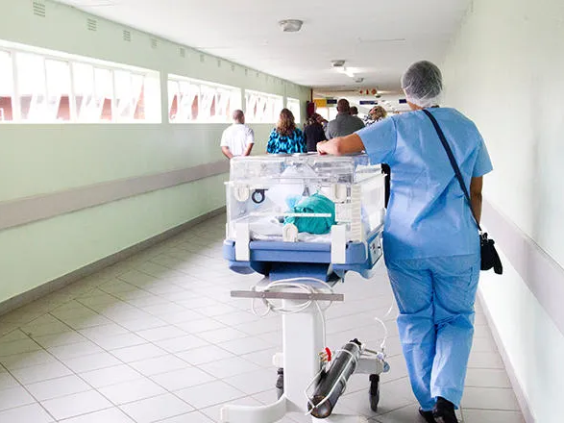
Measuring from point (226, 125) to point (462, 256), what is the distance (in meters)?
9.02

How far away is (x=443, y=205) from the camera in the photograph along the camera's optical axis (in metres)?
2.77

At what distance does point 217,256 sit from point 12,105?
277 centimetres

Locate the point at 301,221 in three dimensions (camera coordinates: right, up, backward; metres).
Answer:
(0.08, -0.04, -2.55)

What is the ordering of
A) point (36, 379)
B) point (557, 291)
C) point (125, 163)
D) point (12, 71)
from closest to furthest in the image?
point (557, 291), point (36, 379), point (12, 71), point (125, 163)

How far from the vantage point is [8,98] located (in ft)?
17.5

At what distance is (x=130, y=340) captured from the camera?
4306 mm

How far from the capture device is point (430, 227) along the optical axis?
9.03ft

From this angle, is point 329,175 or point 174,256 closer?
point 329,175

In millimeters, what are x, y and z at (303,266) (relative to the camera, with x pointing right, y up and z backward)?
(86, -224, -2577)

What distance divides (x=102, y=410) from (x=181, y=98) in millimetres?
6740

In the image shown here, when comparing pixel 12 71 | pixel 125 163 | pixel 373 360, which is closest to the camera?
pixel 373 360

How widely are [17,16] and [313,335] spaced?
4.06 meters

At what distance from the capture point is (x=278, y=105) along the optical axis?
16.6 metres

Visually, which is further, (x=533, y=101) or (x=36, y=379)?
(x=36, y=379)

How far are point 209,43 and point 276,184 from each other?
6689 mm

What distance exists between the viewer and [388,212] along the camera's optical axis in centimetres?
289

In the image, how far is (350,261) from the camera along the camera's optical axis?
7.83 feet

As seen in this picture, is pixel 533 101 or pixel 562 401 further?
pixel 533 101

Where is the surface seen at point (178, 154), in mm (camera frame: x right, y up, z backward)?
(-1450, 800, -8943)

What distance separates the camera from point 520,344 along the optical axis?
3215mm

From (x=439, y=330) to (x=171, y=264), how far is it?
170 inches

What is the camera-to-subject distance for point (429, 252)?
275cm
